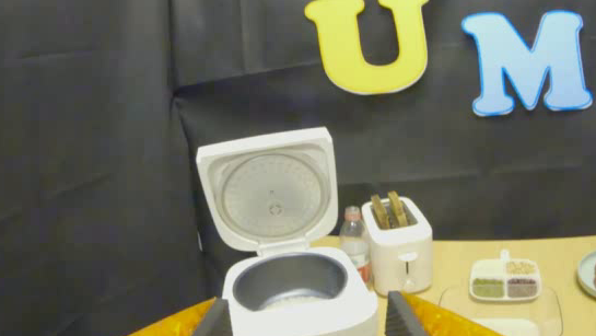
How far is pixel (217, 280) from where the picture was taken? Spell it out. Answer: One hundred twenty-nine centimetres.
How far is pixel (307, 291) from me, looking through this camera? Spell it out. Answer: Seventy centimetres.
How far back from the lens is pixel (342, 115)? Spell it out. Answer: One hundred three centimetres.
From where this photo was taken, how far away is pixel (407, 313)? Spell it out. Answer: Twelve centimetres.
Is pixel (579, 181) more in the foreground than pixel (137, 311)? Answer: Yes.
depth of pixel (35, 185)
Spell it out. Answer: Seventy-one centimetres.
